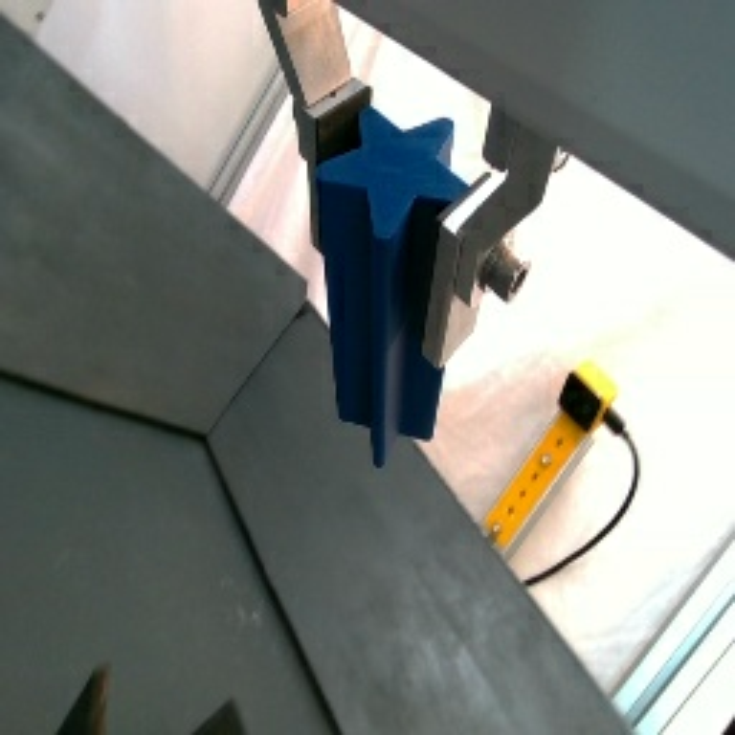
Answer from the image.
From this vantage point, how far off is the point at (55, 144)? (Unit: inches) A rough figure will do.
Answer:
Estimated at 15 inches.
From this vantage point, how far off is the point at (176, 265)? (Unit: inches) A rough figure will do.
Answer:
Estimated at 19 inches.
From this vantage point, how far off is the point at (676, 521)? (Unit: inches) A rough figure will do.
Answer:
Estimated at 18 inches.
From this vantage point, how far off is the point at (33, 147)? (Unit: inches) A rough figure will do.
Answer:
Estimated at 14 inches.
